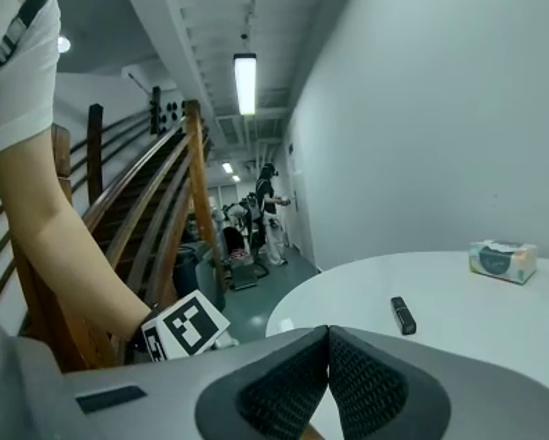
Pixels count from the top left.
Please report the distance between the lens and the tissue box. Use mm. 226 millimeters
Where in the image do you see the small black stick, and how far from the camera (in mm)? <401, 316>, 236 millimeters
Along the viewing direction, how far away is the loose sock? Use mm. The camera can't see the loose sock from here.
